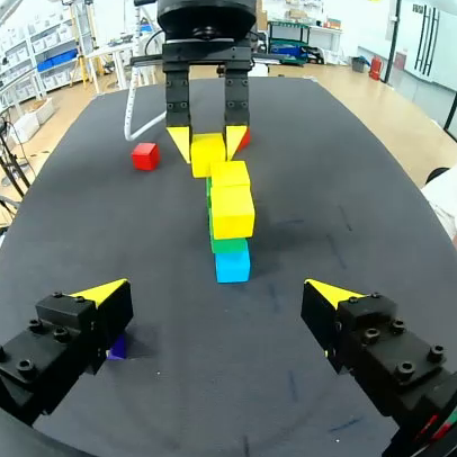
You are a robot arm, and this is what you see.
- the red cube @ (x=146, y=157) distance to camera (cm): 32.4
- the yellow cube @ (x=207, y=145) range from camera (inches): 8.3
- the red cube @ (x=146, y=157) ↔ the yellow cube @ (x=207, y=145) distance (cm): 14.9
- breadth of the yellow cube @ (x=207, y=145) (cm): 3.2
